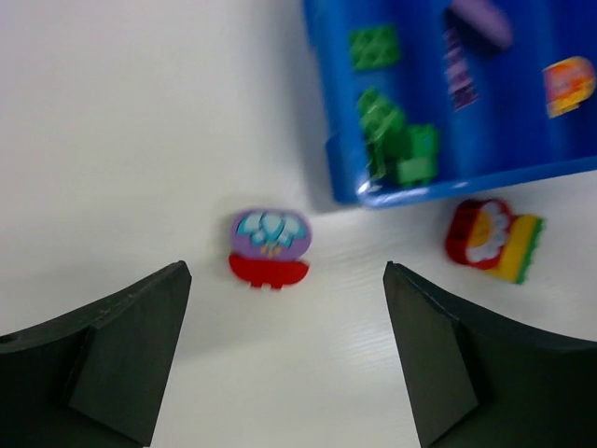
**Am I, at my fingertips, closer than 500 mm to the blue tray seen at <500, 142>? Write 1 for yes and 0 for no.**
1

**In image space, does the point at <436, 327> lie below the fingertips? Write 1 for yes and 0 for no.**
1

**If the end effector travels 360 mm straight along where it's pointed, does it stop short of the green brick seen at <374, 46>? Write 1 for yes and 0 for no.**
0

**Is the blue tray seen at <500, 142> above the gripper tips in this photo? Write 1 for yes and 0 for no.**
1

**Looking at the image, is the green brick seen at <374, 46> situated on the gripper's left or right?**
Right

